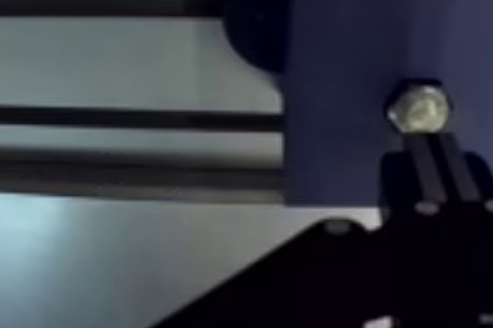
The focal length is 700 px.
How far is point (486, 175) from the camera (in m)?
0.16
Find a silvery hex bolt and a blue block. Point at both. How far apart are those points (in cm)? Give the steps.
Silvery hex bolt: pixel (418, 105), depth ≈ 19.4 cm
Blue block: pixel (358, 18), depth ≈ 18.4 cm
Gap across the image ≈ 2.9 cm
Depth gap = 19.4 - 18.4 = 1.0 cm
Straight-line distance = sqrt(gap across the image^2 + depth gap^2) = sqrt(2.9^2 + 1.0^2) = 3.1 cm
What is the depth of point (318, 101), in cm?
19.6
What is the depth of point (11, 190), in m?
0.28
